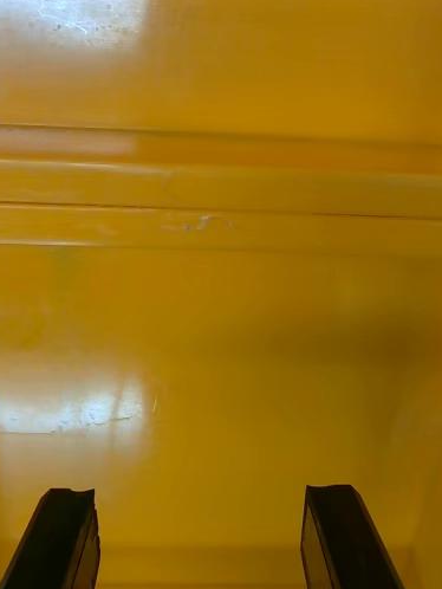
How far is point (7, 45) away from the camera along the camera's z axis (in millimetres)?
191

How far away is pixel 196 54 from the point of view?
0.197m

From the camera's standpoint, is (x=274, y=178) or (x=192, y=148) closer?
(x=274, y=178)

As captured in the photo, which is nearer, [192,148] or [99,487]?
[192,148]

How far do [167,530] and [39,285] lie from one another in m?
0.185

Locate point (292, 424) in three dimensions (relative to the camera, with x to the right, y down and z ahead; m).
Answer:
(0.042, 0.076, 0.278)

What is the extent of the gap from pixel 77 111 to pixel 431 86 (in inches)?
6.24

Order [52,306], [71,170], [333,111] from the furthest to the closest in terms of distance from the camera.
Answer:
[52,306]
[333,111]
[71,170]

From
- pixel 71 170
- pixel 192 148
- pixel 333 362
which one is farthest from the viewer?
pixel 333 362

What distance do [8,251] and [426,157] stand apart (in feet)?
0.646

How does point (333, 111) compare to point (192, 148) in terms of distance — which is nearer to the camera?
point (192, 148)

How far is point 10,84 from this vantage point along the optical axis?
0.197 metres

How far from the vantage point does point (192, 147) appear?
188 millimetres

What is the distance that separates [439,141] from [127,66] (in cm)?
14.6

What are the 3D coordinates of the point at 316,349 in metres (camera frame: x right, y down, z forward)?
(0.052, 0.030, 0.258)

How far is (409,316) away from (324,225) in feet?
0.381

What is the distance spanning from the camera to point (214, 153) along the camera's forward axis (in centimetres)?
17.7

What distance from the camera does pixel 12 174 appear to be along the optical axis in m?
0.150

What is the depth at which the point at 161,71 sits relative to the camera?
199mm

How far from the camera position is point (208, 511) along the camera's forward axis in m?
0.303

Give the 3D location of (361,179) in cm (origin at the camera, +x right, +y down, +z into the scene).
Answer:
(4.7, -3.9, 15.7)

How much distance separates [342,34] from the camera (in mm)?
196

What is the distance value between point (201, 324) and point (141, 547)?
172 millimetres
